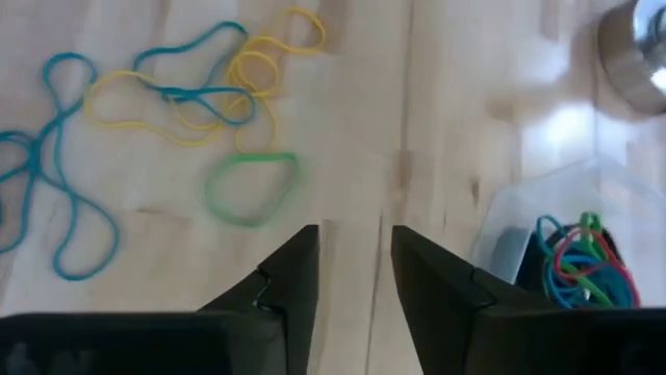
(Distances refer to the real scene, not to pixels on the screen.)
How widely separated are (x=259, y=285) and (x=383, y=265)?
0.199m

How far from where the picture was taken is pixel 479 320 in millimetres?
60

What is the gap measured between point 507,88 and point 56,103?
0.352 m

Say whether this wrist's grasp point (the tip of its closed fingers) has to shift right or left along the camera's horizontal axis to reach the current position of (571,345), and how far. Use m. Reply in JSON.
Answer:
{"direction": "right", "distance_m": 0.019}

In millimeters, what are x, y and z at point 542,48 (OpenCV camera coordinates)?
(210, -136, 333)

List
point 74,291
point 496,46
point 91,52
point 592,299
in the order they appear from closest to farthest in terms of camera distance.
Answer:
point 74,291 → point 91,52 → point 592,299 → point 496,46

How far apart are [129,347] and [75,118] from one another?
23.2 centimetres

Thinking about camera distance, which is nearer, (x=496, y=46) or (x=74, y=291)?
(x=74, y=291)

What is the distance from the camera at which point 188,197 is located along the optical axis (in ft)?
0.729

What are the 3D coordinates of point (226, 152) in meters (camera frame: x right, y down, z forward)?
(-0.072, -0.023, 0.233)

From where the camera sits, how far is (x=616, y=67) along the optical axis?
34.4 cm

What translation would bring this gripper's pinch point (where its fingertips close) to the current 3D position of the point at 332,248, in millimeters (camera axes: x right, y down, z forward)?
(-9, 27, 135)

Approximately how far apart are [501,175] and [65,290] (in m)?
0.327

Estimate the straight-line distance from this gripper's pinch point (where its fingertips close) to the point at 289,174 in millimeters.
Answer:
143

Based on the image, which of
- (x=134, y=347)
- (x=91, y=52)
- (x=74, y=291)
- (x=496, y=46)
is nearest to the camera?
(x=134, y=347)

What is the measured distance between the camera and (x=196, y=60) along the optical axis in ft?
0.775

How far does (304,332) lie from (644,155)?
439mm

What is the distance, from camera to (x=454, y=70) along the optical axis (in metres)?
0.298

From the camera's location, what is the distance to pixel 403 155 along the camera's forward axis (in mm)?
271

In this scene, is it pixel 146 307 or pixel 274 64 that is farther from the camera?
pixel 274 64

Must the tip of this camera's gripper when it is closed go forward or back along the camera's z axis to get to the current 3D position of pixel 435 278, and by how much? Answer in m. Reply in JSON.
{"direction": "back", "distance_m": 0.033}

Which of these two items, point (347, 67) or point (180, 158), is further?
point (347, 67)

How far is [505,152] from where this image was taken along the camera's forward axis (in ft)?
0.986

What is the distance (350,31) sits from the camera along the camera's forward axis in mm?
274

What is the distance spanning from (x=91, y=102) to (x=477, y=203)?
0.960 feet

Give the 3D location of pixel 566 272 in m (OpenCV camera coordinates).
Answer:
(0.182, 0.067, 0.259)

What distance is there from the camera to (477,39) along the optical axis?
0.311 m
